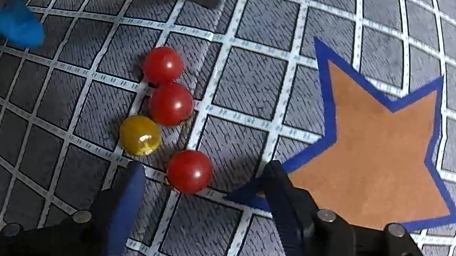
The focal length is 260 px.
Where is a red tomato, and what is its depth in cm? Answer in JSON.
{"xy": [189, 171], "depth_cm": 11.4}
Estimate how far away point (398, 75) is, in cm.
12.6
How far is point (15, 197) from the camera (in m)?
0.139
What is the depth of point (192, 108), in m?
0.130
